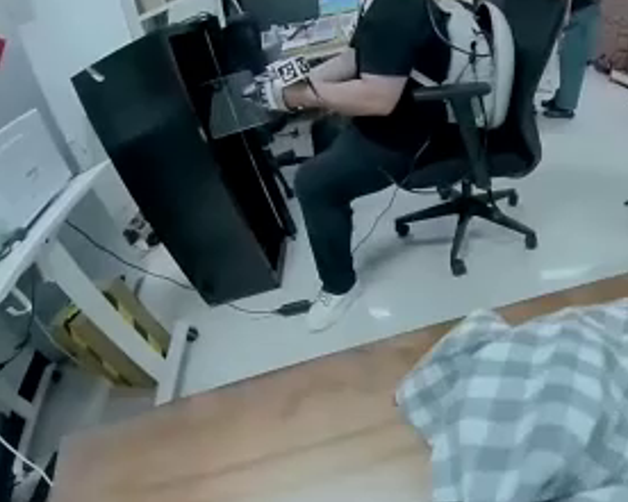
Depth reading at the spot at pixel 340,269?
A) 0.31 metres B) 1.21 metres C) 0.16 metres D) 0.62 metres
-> B
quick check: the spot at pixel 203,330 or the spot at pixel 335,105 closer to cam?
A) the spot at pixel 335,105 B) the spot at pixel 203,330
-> A
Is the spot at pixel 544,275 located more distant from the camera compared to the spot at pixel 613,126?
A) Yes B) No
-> B
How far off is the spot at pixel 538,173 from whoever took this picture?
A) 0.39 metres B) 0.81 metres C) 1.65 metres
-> C
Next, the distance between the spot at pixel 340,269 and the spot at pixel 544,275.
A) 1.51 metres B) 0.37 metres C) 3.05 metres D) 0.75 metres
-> D
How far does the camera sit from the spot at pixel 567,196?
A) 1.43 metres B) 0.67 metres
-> A
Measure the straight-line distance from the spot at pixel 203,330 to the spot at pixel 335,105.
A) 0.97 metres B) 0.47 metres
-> A
